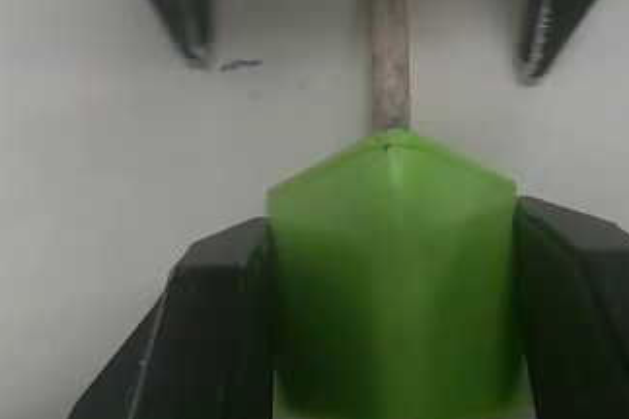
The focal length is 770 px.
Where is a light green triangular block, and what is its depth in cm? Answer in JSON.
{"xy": [394, 306], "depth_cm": 7.9}
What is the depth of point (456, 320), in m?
0.082
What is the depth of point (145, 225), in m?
0.103
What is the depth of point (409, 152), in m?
0.081
